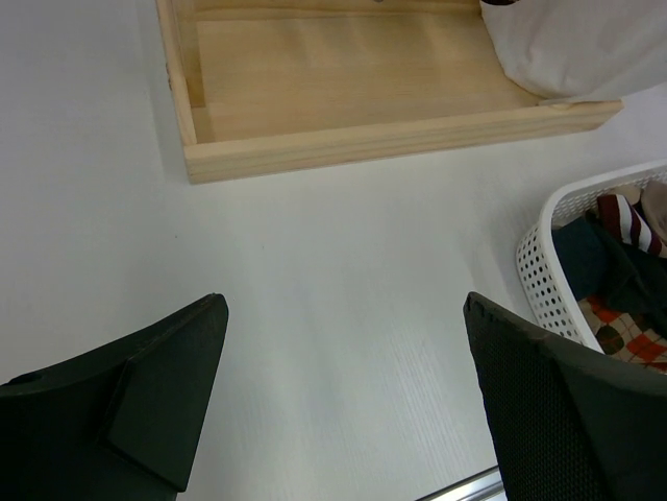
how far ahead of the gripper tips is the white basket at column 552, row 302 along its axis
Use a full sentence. Moving straight along its axis, the tool tip reaches the level of the white basket at column 552, row 302 after 145 millimetres.
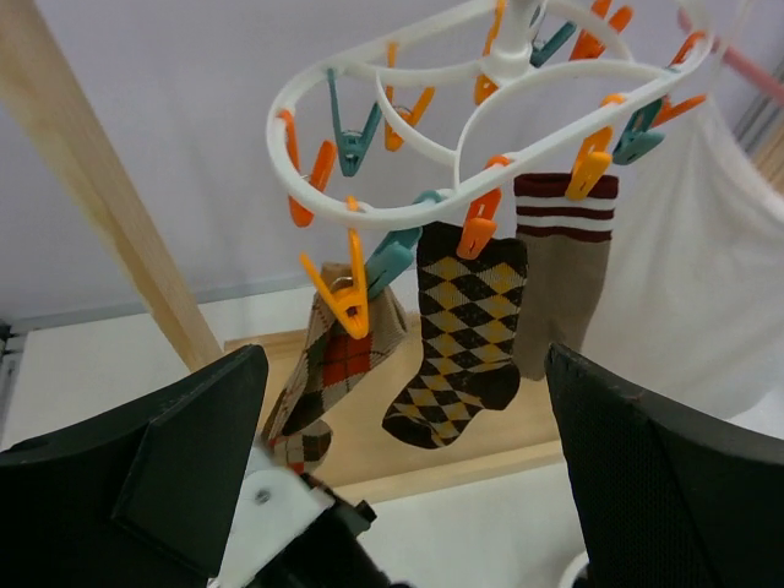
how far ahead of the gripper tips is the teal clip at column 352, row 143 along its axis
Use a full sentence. Moving straight along its axis, the tool tip reaches the level of the teal clip at column 352, row 143 after 196 millimetres.
